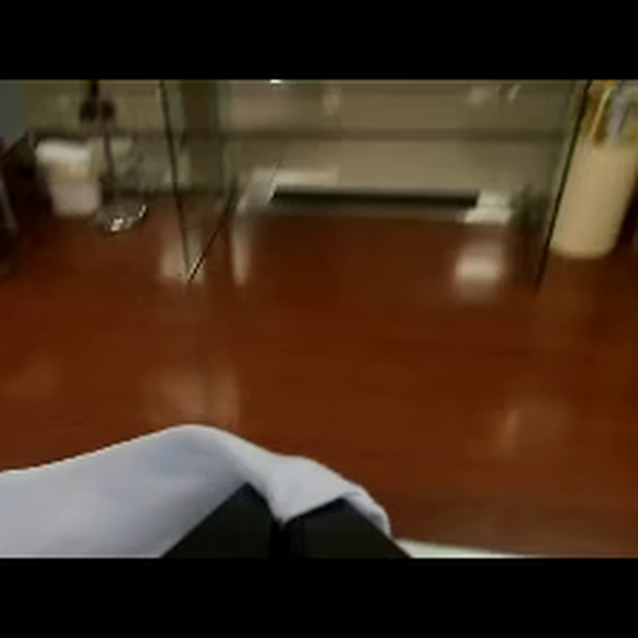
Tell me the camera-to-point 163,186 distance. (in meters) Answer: 2.15 meters
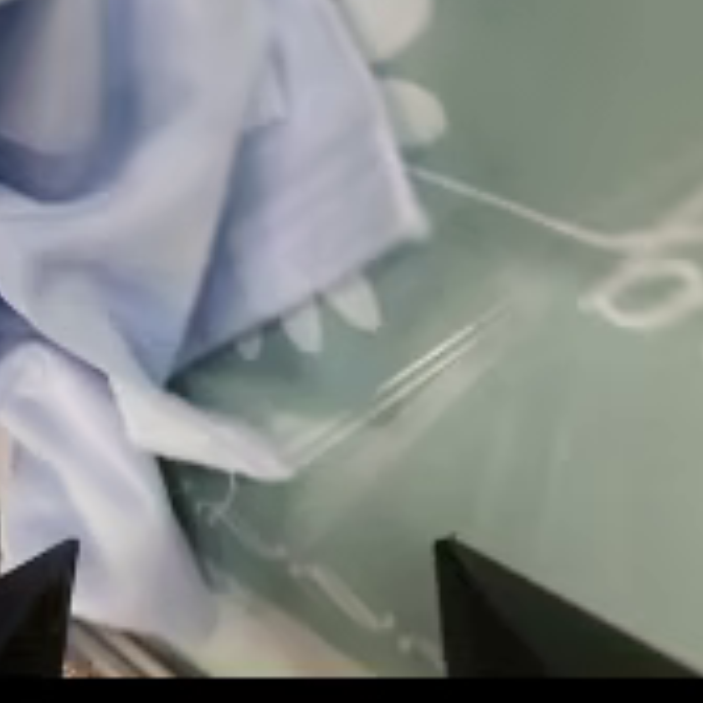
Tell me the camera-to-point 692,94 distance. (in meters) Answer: 0.16 meters
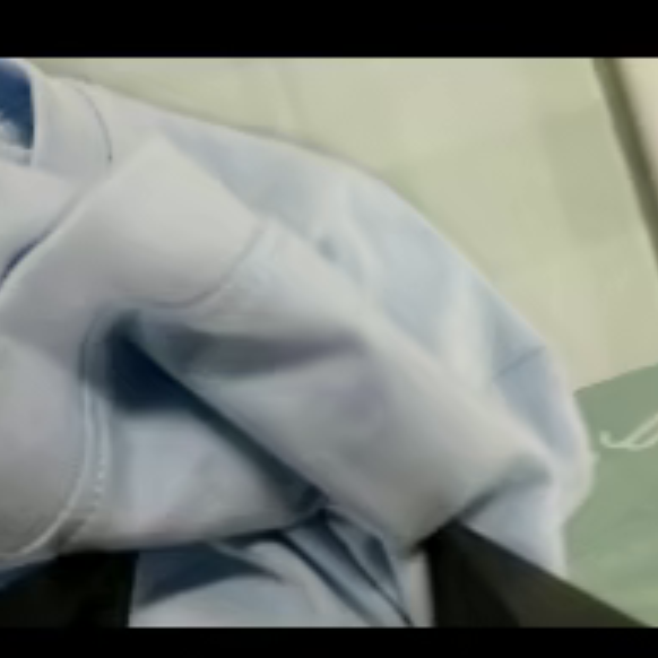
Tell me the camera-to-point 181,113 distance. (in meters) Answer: 0.24 meters
